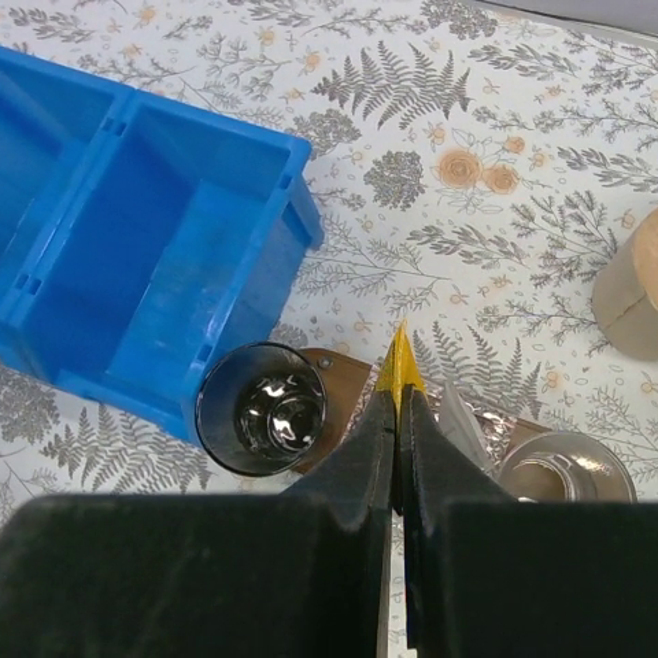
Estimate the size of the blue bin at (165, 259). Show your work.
Actual size ≈ 24.8 cm
Edges: (80, 394), (241, 122)
Size in the image = √((241 - 80)² + (394 - 122)²) = 316 px
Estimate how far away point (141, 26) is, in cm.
56.8
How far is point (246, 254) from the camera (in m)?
0.378
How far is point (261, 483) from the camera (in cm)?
45.2
